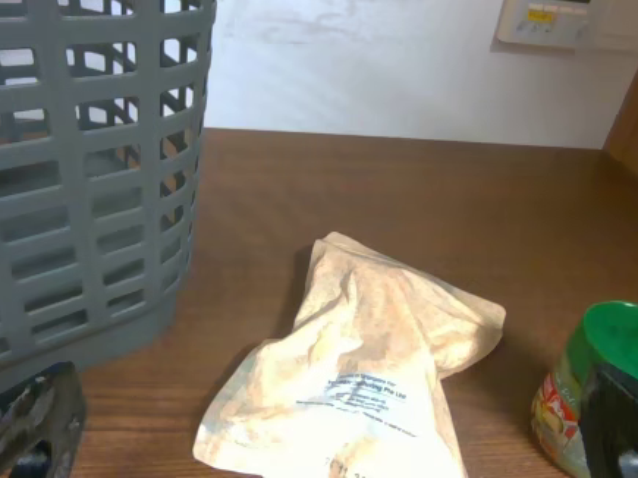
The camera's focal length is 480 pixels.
Query: If this image were projected onto a thin screen and watched from behind the screen, would the white pouch at (329, 409) appear to the left or right of the green-lidded jar at (625, 336)?
Result: right
Query: In a top-to-bottom list of what's in the photo, would the white pouch at (329, 409) be placed ahead of the green-lidded jar at (625, 336)?
Result: no
Query: Which side of the frame should the arm head for if it wants to avoid the green-lidded jar at (625, 336): left or right?
Result: left
